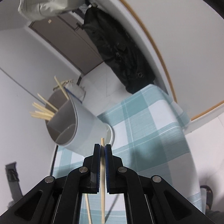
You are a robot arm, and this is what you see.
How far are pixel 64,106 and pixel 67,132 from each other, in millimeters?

58 mm.

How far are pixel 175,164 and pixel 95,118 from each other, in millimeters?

199 mm.

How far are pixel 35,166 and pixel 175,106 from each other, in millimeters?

1298 mm.

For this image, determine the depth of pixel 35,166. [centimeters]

85.8 cm.

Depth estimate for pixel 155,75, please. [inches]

17.3 in.

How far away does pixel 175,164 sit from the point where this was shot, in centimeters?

15.5 cm.

